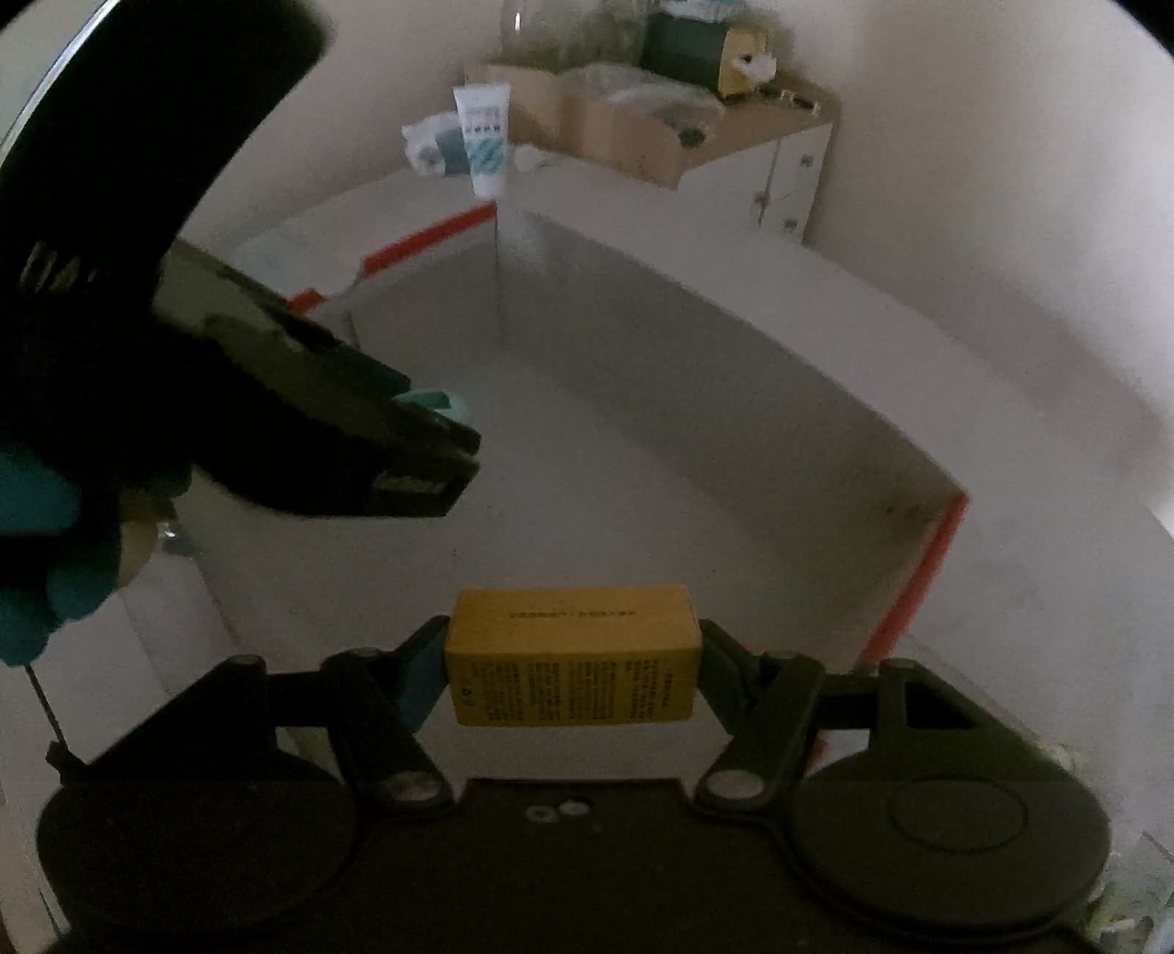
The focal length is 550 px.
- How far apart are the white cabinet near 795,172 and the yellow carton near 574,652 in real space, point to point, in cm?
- 94.0 cm.
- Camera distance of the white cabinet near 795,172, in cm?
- 74.9 cm.
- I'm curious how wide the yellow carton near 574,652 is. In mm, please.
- 35 mm.
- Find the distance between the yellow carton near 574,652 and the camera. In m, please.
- 0.120 m.
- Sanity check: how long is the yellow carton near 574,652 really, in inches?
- 2.3 in.
